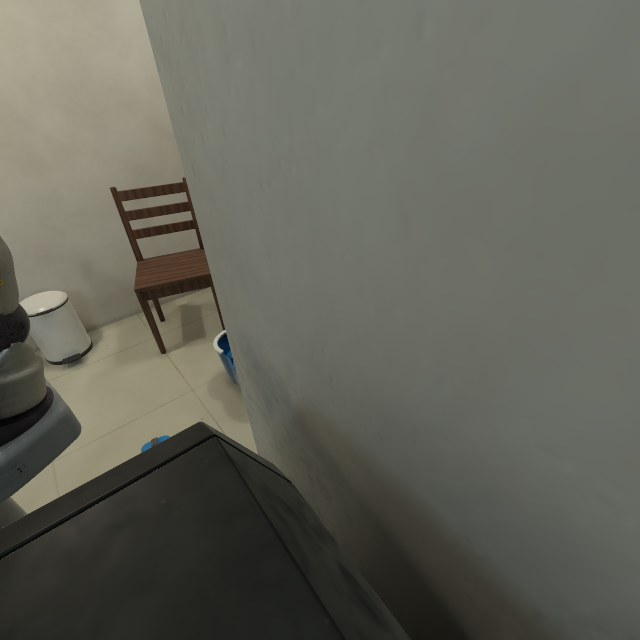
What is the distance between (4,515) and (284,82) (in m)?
0.891

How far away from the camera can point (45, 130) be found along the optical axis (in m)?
1.820

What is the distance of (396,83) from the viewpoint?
143 millimetres

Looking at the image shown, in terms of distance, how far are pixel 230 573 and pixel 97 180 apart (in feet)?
8.076

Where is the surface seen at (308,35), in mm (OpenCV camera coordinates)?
(-6, -136, 168)

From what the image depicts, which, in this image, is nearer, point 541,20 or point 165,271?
point 541,20

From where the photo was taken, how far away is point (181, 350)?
211.1 cm

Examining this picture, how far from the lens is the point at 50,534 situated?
148 millimetres

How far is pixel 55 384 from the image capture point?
192.7cm

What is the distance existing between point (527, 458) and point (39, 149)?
2477mm

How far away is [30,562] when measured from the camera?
139 mm

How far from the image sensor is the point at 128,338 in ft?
7.387

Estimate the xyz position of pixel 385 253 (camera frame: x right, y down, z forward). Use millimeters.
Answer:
(35, -35, 186)

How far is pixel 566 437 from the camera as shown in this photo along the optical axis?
0.146 metres

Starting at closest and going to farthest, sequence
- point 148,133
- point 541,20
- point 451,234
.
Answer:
point 541,20 → point 451,234 → point 148,133

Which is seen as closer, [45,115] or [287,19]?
[287,19]

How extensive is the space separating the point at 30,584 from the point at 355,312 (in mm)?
194

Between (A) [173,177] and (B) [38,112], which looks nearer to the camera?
(B) [38,112]

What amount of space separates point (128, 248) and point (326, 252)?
2.452 meters

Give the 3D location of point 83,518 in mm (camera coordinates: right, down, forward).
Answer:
(-102, 86, 152)

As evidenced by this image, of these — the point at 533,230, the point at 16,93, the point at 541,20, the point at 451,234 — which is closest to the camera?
the point at 541,20

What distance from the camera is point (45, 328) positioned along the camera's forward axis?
1.932 m

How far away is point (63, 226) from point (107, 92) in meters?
0.779
